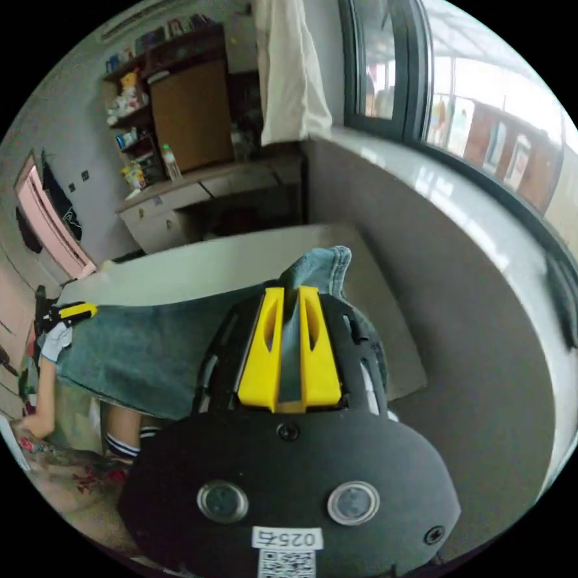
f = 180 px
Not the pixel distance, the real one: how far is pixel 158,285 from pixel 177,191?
Approximately 38.8 inches
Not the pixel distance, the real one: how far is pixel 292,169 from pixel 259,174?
Approximately 8.6 inches
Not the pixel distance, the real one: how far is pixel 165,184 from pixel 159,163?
Approximately 15.7 inches
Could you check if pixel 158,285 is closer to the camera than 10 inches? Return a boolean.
False
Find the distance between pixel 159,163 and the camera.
Approximately 45.4 inches
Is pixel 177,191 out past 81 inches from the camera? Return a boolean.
False
